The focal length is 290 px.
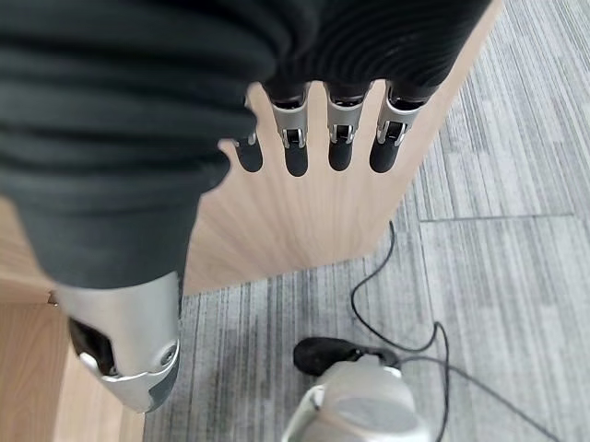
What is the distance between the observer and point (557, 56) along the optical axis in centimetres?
65.0

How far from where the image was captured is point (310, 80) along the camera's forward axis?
7.9 centimetres

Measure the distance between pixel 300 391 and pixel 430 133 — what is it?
45.5 centimetres

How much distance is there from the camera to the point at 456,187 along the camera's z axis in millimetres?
584

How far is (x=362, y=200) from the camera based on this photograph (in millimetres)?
288

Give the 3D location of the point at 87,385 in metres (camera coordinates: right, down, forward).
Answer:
(-0.306, 0.239, 0.466)

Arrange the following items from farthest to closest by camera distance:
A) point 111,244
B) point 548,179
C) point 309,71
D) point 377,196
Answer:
point 548,179 > point 377,196 > point 309,71 > point 111,244

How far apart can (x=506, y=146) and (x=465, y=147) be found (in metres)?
0.08

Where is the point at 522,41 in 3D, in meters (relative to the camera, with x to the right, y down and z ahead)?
(0.570, -0.455, 0.669)

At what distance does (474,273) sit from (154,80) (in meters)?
0.62

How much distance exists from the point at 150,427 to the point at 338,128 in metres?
0.58

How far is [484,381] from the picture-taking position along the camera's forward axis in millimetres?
478

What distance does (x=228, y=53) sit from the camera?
0.05 metres

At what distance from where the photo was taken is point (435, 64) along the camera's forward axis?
2.75 inches

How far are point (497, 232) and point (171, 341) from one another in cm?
65.0

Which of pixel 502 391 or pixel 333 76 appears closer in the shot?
pixel 333 76

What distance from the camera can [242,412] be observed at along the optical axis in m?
0.50

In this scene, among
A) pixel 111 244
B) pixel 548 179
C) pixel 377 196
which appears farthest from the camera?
pixel 548 179

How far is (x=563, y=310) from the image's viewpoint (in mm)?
496

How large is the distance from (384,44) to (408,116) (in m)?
0.06

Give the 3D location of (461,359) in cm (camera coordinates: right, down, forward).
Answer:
(30.7, 21.0, 49.2)

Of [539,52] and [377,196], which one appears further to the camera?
[539,52]

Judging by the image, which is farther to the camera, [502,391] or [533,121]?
[533,121]
